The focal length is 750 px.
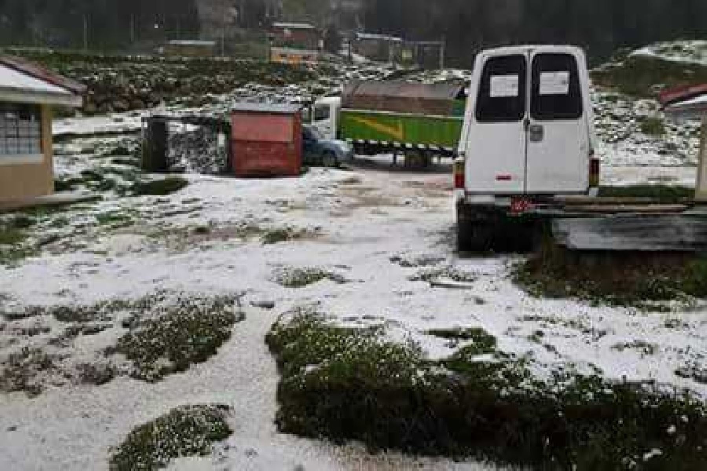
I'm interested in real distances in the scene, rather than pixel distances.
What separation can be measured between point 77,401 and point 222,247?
193 inches

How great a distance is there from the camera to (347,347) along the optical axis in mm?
5340

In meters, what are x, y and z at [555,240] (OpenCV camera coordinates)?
(1.89, 0.04, 6.98)

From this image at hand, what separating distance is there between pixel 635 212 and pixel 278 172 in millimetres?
15467

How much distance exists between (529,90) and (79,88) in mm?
11956

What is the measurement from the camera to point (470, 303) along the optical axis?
250 inches

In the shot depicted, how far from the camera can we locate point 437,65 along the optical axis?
6956cm

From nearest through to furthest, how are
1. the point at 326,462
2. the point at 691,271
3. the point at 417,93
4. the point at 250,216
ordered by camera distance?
the point at 326,462
the point at 691,271
the point at 250,216
the point at 417,93

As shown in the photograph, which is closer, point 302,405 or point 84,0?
point 302,405

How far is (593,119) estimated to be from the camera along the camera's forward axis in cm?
848

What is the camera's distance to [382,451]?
4.58 metres

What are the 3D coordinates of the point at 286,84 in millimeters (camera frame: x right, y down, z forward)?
(-4010, -9119, 45062)

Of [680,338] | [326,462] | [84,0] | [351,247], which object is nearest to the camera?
[326,462]

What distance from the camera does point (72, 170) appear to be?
63.2ft

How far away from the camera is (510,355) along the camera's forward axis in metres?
5.01

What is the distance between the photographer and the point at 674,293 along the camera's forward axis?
6273mm

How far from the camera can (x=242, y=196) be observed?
52.7ft

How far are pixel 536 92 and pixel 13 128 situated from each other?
1154cm

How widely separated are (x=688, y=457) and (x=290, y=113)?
61.6 feet

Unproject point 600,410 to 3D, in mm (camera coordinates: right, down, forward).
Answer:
(1478, 1046, 4473)

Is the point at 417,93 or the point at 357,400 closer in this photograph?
the point at 357,400

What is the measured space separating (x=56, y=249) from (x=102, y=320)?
4062 mm

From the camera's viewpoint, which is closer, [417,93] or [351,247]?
[351,247]
